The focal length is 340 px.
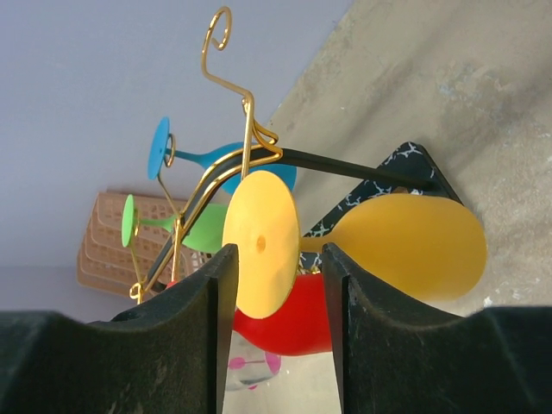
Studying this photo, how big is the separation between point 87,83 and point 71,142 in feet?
0.480

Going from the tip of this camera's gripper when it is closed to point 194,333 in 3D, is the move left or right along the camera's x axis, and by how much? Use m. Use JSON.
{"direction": "left", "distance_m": 0.018}

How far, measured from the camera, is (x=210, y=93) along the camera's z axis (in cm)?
64.1

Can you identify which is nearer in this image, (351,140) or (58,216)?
(351,140)

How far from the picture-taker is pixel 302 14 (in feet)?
1.830

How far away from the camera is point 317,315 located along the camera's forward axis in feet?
1.046

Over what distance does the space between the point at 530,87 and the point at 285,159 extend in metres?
0.275

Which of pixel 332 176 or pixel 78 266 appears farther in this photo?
pixel 78 266

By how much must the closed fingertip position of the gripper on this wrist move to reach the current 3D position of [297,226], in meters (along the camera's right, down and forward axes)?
(0.008, -0.009, -0.001)

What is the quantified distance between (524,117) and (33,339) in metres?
0.429

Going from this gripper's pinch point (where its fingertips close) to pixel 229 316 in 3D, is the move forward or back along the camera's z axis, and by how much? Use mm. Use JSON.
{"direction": "back", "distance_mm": 36}

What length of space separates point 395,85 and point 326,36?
0.202 meters

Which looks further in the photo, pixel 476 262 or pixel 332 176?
pixel 332 176

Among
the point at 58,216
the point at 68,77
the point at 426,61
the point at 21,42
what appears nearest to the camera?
the point at 426,61

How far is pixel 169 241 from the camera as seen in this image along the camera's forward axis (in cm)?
34.1

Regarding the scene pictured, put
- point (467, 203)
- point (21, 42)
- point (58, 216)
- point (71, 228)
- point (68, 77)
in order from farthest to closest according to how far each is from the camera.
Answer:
point (71, 228) > point (58, 216) > point (68, 77) > point (21, 42) > point (467, 203)

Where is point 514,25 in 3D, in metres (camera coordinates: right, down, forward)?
(0.250, -0.200, 0.359)

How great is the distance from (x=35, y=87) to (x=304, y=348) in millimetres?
581

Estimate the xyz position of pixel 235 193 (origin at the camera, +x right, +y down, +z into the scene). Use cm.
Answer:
(-2.7, -1.0, 19.5)

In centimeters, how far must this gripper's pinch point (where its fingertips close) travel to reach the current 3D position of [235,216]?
5.3

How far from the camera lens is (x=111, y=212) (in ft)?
2.484

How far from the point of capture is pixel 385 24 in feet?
1.631

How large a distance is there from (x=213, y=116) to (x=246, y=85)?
95 mm

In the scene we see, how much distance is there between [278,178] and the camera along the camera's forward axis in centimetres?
16.3

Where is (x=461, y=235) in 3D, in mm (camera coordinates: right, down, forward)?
(120, 16, 224)

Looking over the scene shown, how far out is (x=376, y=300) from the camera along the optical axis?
0.083 m

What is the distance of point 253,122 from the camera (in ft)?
0.722
